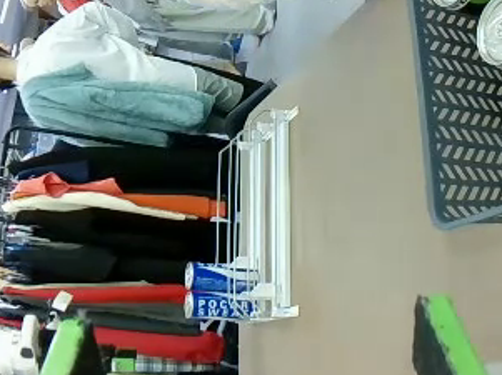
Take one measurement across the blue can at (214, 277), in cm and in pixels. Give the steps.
Real size ≈ 13.2 cm
Edge pixels: (185, 275), (255, 280)
Size in the image = sqrt((255 - 185)^2 + (280 - 275)^2) = 70 px
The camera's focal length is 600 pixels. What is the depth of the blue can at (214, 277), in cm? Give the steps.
Distance = focal length * real size / size in the image = 600 * 13.2 / 70 = 113.1 cm
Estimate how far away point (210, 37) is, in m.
3.06
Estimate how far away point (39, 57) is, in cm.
185.2
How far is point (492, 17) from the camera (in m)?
0.45
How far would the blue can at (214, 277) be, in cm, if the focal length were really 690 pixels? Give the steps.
Distance = focal length * real size / size in the image = 690 * 13.2 / 70 = 130.1 cm
